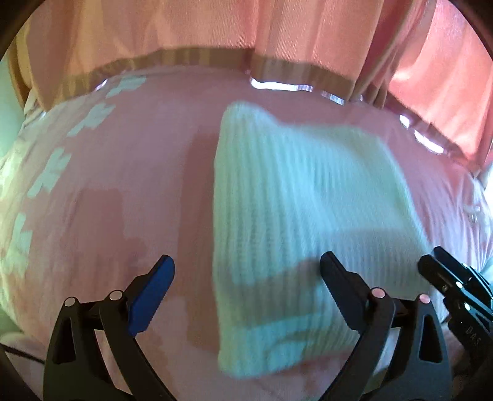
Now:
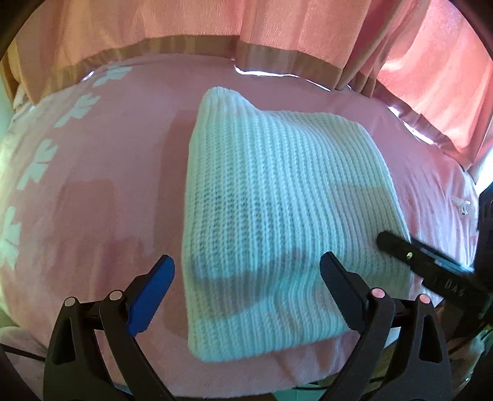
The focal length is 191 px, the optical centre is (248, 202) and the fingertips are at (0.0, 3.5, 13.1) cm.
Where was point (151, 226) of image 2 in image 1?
[175, 239]
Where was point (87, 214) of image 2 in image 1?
[103, 224]
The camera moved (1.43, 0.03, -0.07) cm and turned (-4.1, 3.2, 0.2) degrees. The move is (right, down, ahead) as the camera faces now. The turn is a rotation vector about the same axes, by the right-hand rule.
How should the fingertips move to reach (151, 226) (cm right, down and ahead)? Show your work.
In image 1: (175, 239)
Lens distortion: too large to triangulate
Estimated depth ≈ 15.9 cm
Right of the camera ≈ -8.9 cm
Down from the camera ≈ 2.2 cm
Offset = (right, down, depth) - fingertips = (-8.9, 2.2, 15.9) - (0.0, 3.5, 13.1) = (-8.9, -1.3, 2.8) cm
Would closing now pinch that exact spot? no
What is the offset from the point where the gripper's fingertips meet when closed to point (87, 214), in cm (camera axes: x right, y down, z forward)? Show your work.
In image 1: (103, 224)
Lens distortion: too large to triangulate
Estimated depth ≈ 15.0 cm
Right of the camera ≈ -17.2 cm
Down from the camera ≈ 1.3 cm
Offset = (right, down, depth) - fingertips = (-17.2, 1.3, 15.0) - (0.0, 3.5, 13.1) = (-17.2, -2.2, 1.9) cm
Would closing now pinch that exact spot? no
